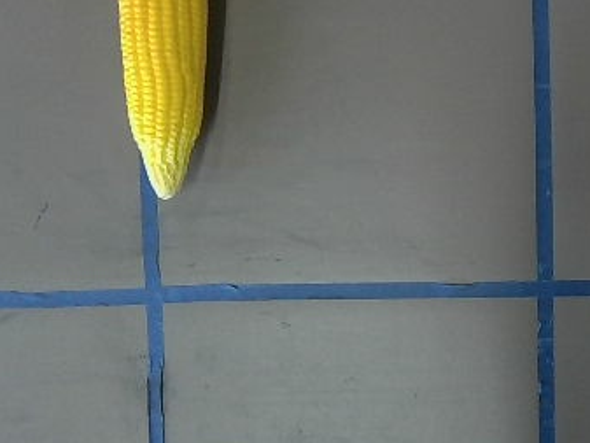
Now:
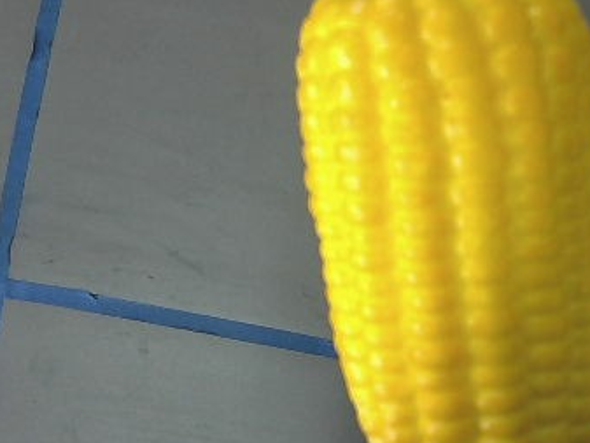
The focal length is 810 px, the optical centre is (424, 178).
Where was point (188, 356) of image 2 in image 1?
[323, 322]
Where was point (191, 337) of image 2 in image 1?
[323, 304]
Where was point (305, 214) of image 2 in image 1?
[395, 176]
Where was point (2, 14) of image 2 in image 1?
[108, 67]
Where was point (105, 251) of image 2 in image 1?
[235, 246]
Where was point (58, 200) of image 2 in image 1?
[187, 211]
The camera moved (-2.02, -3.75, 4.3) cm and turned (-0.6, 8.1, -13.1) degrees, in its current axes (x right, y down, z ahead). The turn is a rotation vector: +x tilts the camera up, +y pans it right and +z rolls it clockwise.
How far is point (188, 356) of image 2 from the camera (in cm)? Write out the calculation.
Match in image 1: (323, 322)
Lens distortion: small
Without the rotation = (323, 322) rotated by (0.6, -8.1, 13.1) degrees = (175, 277)
Disparity in y = 277 - 356 = -79 px
Pixels from centre = 277 - 178 = 99 px
Depth = (focal length × move down - pixels from centre × move ahead) / disparity = (810 × (-3.75) - 99 × 4.3) / (-79) = (-3037.5 - 425.7) / (-79) = -3463.2 / (-79) = 43.8 cm
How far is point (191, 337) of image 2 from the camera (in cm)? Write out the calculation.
Match in image 1: (323, 304)
Lens distortion: small
Without the rotation = (323, 304) rotated by (0.6, -8.1, 13.1) degrees = (179, 259)
Disparity in y = 259 - 337 = -78 px
Pixels from centre = 259 - 178 = 81 px
Depth = (focal length × move down - pixels from centre × move ahead) / disparity = (810 × (-3.75) - 81 × 4.3) / (-78) = (-3037.5 - 348.3) / (-78) = -3385.8 / (-78) = 43.4 cm
